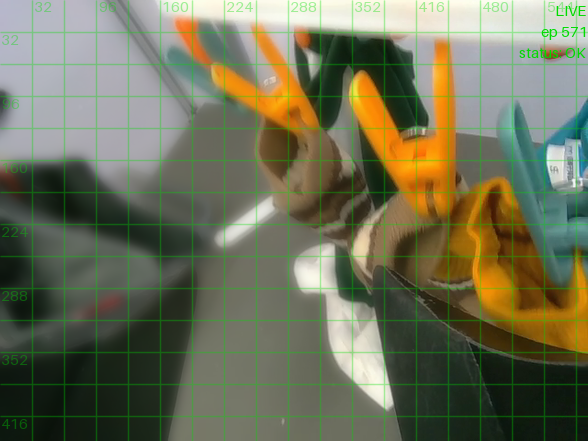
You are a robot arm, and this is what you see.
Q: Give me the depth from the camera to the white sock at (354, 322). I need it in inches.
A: 21.3
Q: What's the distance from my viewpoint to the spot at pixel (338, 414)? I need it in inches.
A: 19.7
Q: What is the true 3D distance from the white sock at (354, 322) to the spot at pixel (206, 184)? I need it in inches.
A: 18.1
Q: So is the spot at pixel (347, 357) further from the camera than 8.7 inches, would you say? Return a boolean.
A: true
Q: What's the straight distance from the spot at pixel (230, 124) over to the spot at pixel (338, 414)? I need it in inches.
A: 27.0
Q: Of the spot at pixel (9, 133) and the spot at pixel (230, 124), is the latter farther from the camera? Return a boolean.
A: true
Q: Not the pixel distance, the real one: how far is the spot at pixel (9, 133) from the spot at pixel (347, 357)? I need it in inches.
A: 28.3
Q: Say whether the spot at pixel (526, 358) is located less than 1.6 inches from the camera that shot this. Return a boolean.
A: false
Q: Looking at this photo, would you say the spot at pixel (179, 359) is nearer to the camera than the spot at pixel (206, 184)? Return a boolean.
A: true
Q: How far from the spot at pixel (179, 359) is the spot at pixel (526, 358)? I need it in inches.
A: 4.1
